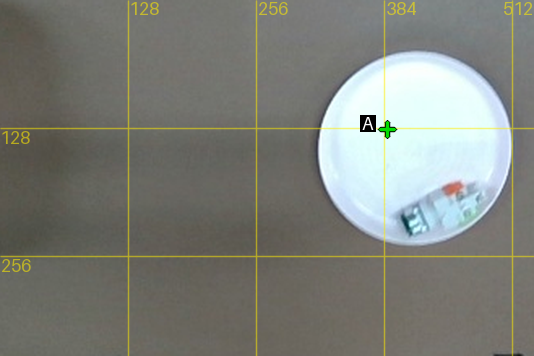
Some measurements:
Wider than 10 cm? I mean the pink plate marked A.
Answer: yes
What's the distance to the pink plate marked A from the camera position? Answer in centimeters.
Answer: Estimated at 61.5 cm.
